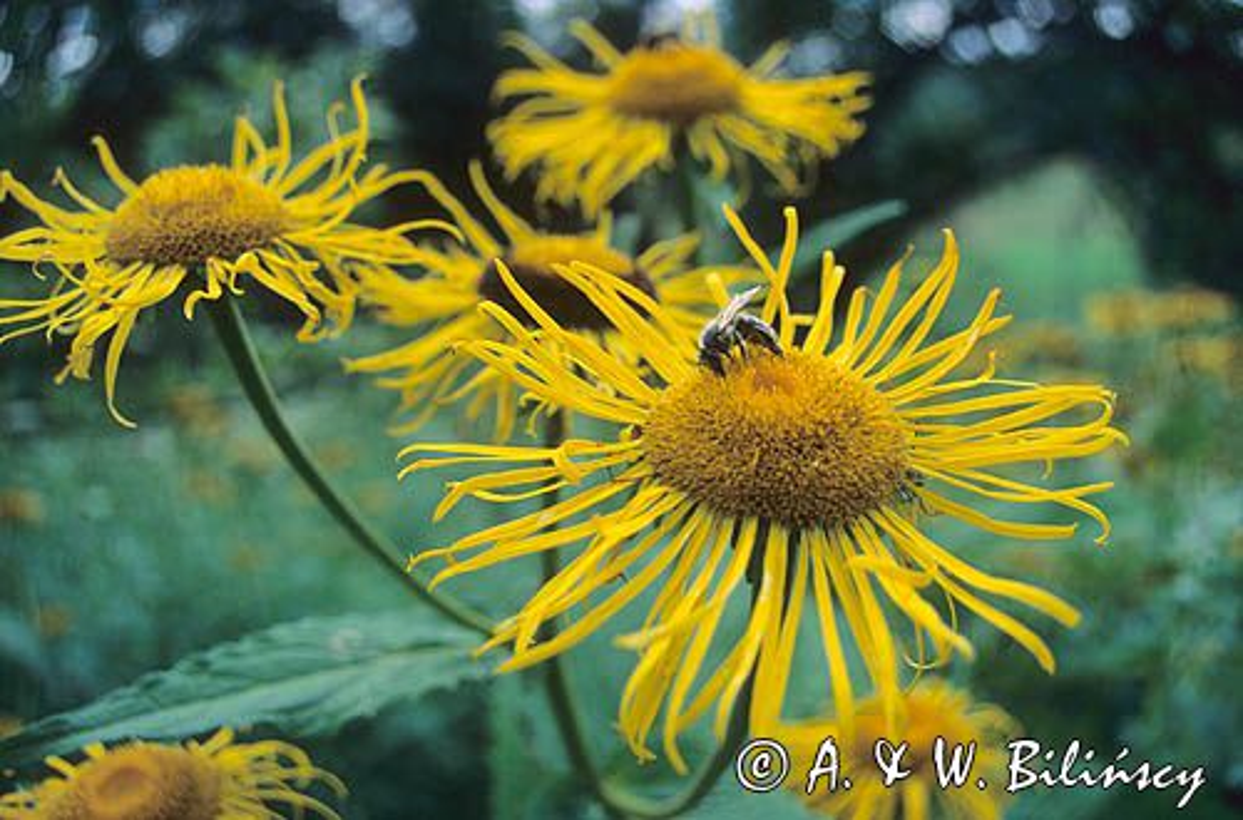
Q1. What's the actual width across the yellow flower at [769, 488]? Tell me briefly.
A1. I'd say 87 mm.

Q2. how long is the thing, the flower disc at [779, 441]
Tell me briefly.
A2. 32 mm, roughly.

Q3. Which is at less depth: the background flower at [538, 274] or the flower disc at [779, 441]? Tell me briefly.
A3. The flower disc is nearer.

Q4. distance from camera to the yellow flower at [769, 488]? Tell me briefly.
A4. That's 203 mm.

